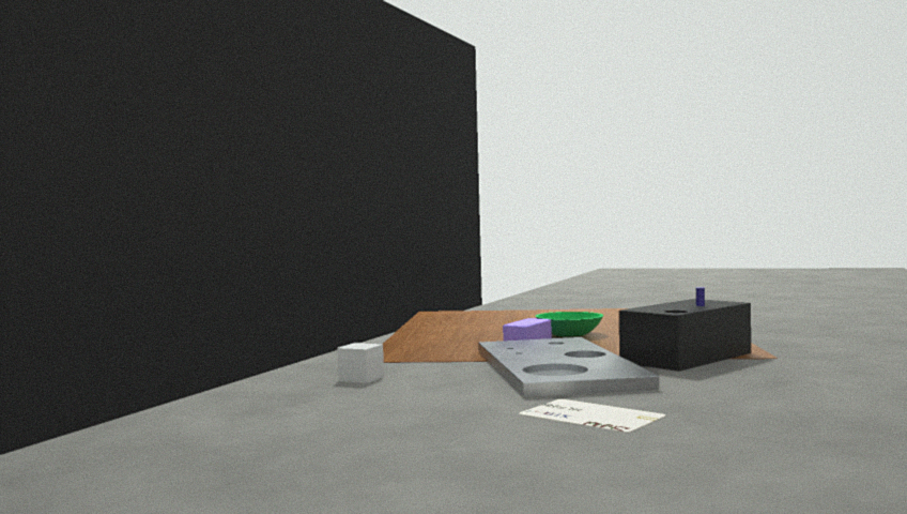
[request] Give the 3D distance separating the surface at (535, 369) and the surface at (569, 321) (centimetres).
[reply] 21.2
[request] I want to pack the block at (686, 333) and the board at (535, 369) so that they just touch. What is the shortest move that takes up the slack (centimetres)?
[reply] 0.8
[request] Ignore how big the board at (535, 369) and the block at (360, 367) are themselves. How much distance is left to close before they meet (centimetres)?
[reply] 10.0
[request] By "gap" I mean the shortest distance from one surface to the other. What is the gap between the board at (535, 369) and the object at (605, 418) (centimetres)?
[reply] 1.3
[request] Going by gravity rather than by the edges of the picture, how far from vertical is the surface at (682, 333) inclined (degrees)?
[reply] 0
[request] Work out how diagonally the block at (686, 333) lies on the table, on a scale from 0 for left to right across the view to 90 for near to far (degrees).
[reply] 41
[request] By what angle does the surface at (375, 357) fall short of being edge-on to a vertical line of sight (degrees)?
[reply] 0
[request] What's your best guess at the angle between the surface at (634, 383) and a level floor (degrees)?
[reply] 90
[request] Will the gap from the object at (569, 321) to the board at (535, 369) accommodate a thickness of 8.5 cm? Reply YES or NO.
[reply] NO.
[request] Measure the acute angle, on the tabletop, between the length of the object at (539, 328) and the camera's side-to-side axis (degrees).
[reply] 58
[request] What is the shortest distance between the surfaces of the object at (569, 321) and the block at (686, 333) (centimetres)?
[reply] 11.3
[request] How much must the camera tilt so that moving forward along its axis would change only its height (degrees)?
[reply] 87
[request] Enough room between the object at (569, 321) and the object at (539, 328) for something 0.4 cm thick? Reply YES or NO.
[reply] YES.
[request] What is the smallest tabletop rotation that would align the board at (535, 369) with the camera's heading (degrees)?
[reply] 8
